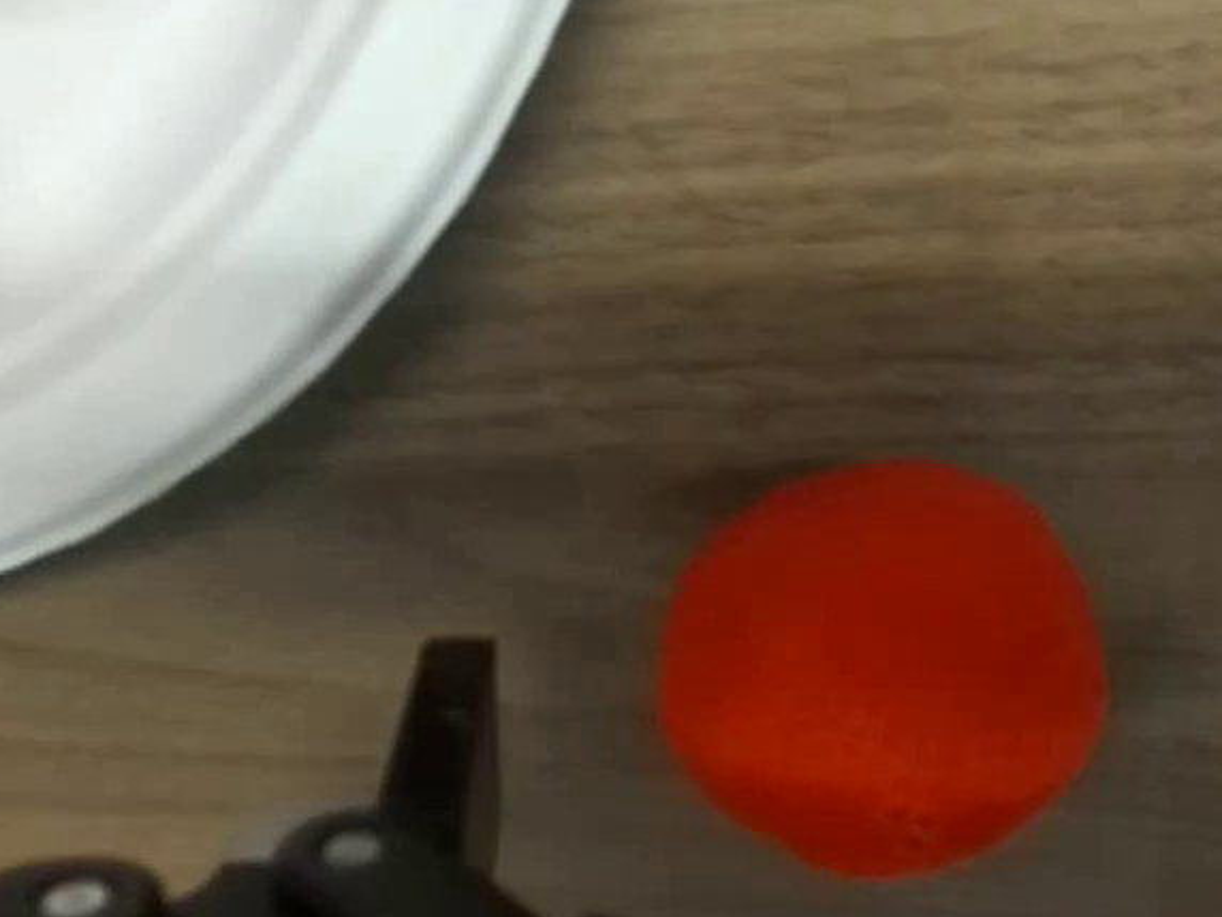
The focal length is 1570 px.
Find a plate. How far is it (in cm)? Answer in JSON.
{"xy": [103, 110], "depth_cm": 16.6}
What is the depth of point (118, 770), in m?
0.194
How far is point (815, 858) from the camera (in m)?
0.157
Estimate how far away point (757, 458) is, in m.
0.181
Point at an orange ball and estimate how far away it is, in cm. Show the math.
Pixel: (885, 663)
Opposite edges: (701, 790), (1062, 549)
Size in the image = √((1062 - 701)² + (790 - 549)²) = 434 px
Physical size ≈ 4.3 cm
Distance from the camera = focal length · physical size / size in the image = 1570 · 4.3 / 434 = 15.6 cm
